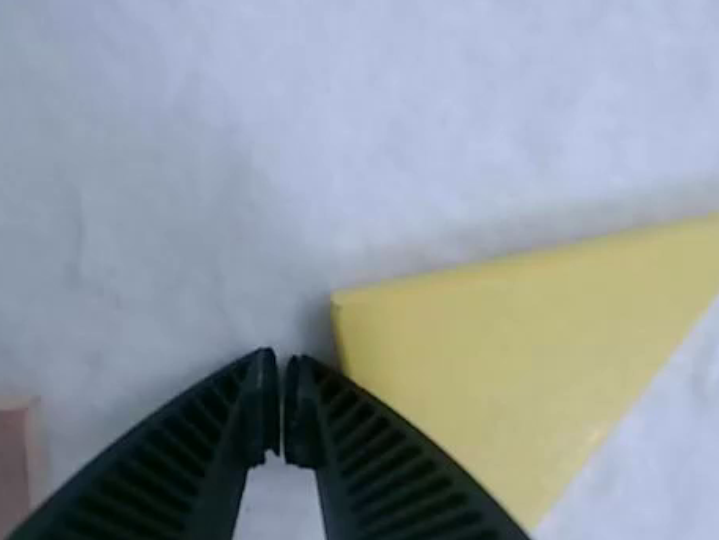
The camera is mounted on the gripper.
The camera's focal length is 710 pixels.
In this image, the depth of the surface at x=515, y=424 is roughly 16.0 cm.
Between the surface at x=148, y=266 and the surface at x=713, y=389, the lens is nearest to the surface at x=148, y=266.
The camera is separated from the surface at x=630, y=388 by 16.4 cm.
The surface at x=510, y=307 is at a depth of 15.7 cm.
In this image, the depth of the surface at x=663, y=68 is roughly 15.6 cm.
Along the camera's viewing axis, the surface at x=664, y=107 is 15.8 cm out.
